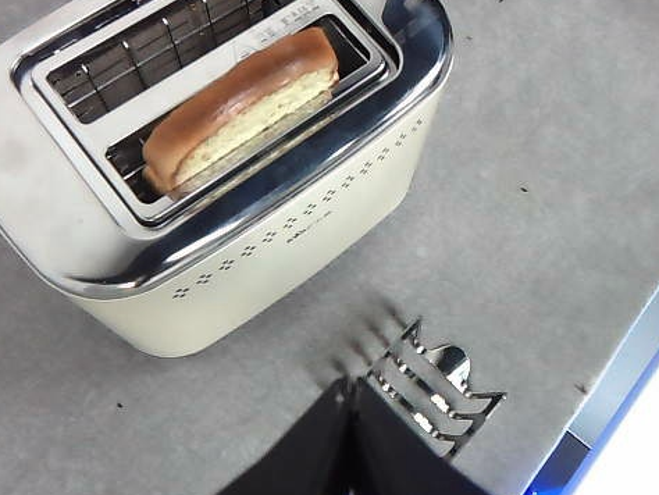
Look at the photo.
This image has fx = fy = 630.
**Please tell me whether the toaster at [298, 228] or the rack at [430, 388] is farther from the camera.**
The rack

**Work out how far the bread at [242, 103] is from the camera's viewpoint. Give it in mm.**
277 mm

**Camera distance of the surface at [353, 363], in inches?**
18.2 in

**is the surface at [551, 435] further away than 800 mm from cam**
Nope

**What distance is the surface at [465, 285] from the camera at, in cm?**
48.7 cm

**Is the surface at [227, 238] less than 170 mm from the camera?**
Nope

